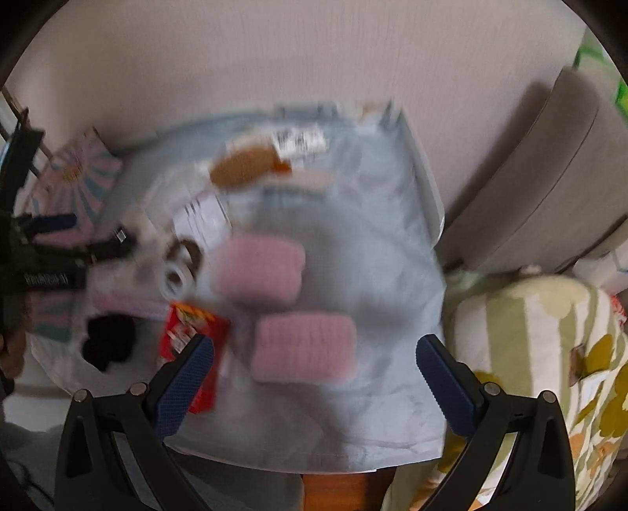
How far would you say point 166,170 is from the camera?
10.28 inches

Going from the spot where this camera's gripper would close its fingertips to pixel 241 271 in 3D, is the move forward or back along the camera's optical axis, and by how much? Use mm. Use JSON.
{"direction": "forward", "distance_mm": 41}

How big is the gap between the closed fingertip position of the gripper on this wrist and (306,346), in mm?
28

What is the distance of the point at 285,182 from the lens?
232mm

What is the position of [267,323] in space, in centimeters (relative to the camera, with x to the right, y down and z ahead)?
(-3.1, 4.2, 16.0)

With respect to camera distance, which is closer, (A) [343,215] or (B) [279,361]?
(B) [279,361]

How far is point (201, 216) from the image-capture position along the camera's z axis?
0.744 feet

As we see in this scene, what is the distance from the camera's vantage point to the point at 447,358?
7.8cm

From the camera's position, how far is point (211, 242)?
21.8cm

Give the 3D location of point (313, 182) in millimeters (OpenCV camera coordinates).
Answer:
(1, -79, 232)

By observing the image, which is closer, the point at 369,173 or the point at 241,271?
the point at 241,271

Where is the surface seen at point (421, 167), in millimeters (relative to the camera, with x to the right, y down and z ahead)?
(114, -99, 221)

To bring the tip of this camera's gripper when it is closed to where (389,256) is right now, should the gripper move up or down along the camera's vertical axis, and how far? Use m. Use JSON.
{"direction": "up", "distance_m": 0.042}

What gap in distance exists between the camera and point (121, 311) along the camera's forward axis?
0.648 ft

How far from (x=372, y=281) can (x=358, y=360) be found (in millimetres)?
68

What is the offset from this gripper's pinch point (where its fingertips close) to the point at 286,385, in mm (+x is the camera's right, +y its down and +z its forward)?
(-21, 61, 44)

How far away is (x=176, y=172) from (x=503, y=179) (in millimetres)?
455

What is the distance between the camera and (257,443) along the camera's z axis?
153mm

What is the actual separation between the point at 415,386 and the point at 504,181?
31.0 cm

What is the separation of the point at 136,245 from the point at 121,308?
0.075 metres

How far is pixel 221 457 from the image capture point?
14.7 cm

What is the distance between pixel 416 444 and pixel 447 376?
0.446 feet

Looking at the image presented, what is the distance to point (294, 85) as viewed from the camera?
206 millimetres

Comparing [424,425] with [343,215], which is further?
[343,215]

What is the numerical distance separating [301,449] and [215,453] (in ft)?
0.254
